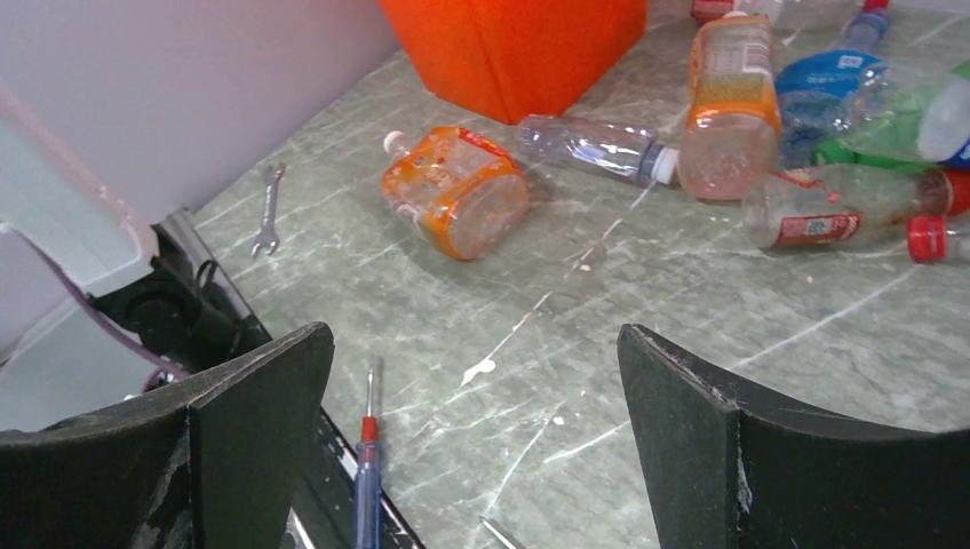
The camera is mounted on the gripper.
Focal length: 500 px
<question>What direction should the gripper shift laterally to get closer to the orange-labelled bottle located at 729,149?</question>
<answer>Right.</answer>
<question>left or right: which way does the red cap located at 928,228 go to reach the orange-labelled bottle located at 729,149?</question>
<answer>Left.</answer>
